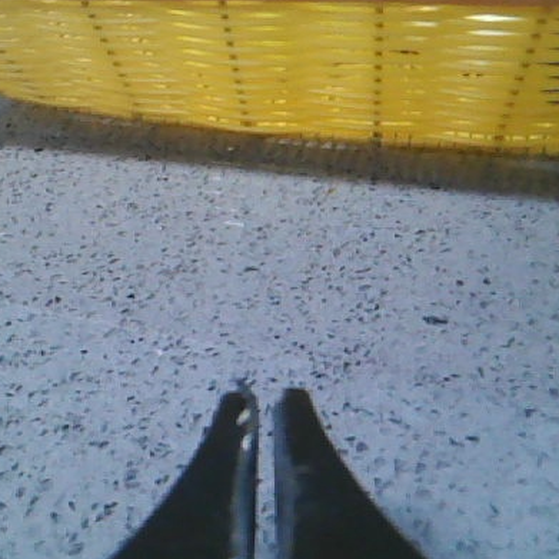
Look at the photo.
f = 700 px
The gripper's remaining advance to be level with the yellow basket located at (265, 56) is 13.2cm.
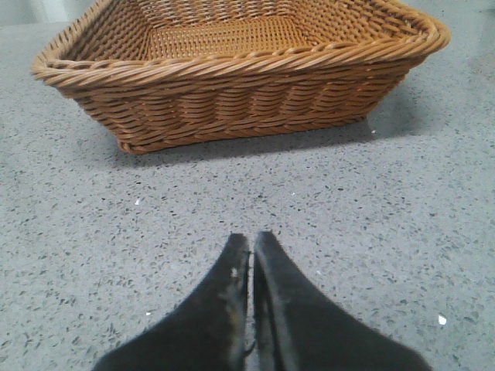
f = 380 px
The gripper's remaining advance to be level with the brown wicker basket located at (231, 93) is 12.1cm.
